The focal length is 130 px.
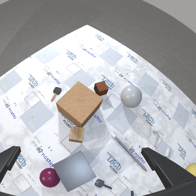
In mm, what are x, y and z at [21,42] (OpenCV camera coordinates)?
(-1097, -848, 1582)

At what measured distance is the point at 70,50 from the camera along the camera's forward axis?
1.362 ft

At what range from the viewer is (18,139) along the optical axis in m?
0.255

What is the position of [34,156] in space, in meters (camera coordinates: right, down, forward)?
(-0.136, 0.133, 0.247)

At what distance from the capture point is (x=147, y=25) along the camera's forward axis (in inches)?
91.63

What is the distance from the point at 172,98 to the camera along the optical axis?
1.279 feet

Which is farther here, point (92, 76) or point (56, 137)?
point (92, 76)

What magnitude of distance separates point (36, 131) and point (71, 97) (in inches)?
4.66

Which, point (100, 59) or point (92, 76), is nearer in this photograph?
point (92, 76)

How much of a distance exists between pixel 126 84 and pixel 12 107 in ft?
1.081

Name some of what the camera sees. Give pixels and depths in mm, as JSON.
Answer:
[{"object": "key", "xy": [101, 184], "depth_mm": 243}, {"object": "box", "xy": [79, 104], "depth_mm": 274}, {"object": "block", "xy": [76, 134], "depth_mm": 262}, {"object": "ball", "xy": [49, 177], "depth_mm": 199}, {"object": "cube", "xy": [74, 171], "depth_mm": 201}, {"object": "pencil", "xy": [128, 151], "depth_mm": 285}]

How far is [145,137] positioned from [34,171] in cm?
27.8

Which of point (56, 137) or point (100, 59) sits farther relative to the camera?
point (100, 59)

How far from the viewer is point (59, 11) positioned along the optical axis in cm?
214.5

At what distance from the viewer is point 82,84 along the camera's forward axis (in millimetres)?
299

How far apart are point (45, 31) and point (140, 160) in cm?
212.8

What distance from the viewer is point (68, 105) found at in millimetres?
269

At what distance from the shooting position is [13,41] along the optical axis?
5.183 feet
